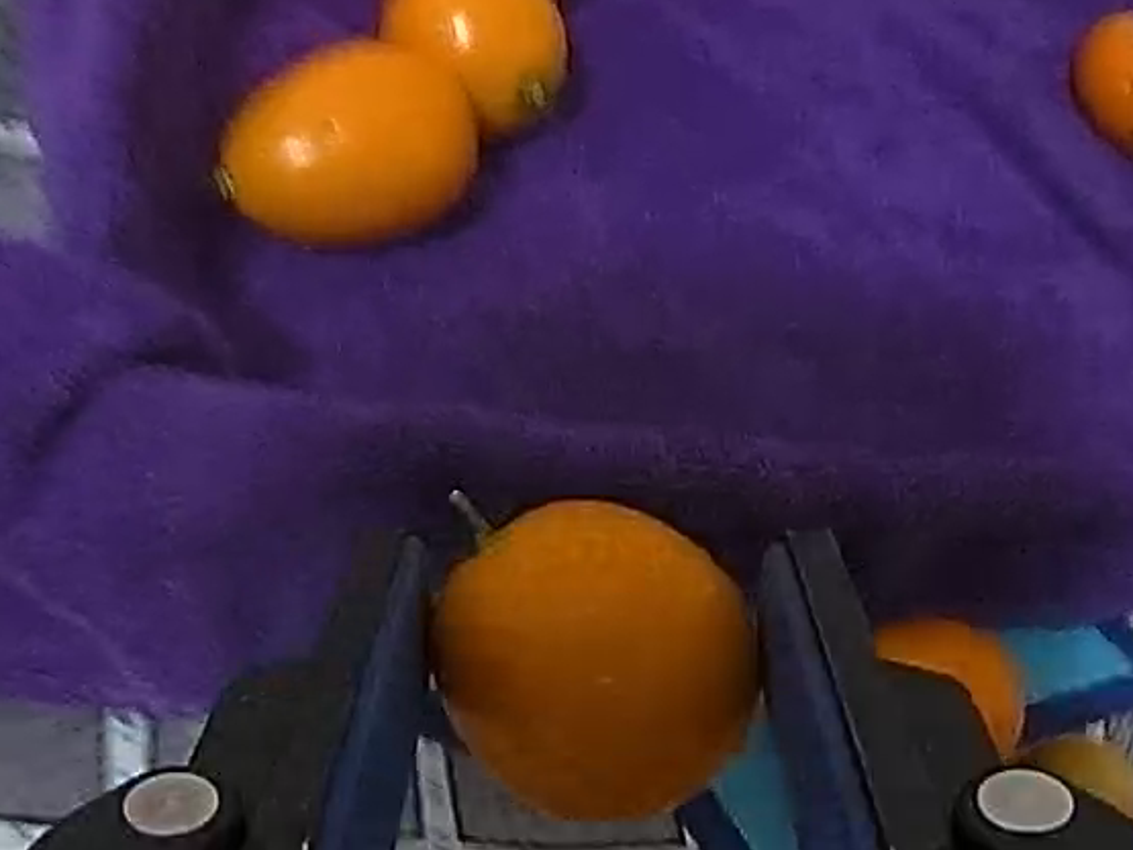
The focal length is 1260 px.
**To blur out the part of the purple towel seen at x=821, y=252 for privacy, which half of the image should I blur, left or right?
A. left
B. right**
B

**To put the smooth orange oval fruit seen at x=358, y=142 dead centre, is aiming the camera a bit more to the left the correct fix?
A. no
B. yes**
B

